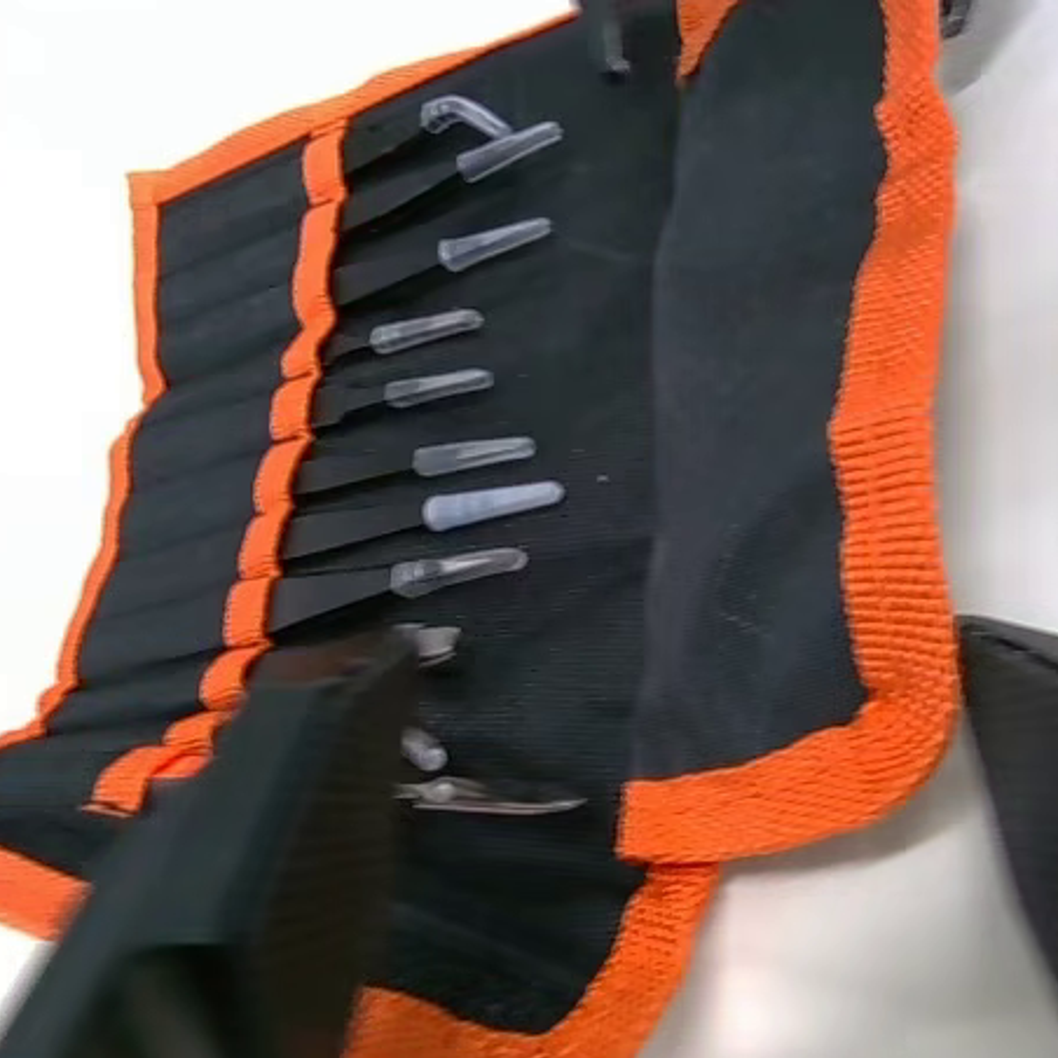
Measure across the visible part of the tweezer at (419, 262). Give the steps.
Real size: about 4.2 cm
Edges: (333, 288), (551, 224)
Apparent size = sqrt((551 - 333)^2 + (288 - 224)^2) = 227 px
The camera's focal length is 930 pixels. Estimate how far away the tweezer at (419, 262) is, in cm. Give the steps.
Distance from the camera = focal length * real size / apparent size = 930 * 4.2 / 227 = 17.2 cm
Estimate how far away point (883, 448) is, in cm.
10.0
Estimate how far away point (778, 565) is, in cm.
10.4
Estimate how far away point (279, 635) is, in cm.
13.9
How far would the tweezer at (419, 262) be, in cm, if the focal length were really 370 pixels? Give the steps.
Distance from the camera = focal length * real size / apparent size = 370 * 4.2 / 227 = 6.8 cm
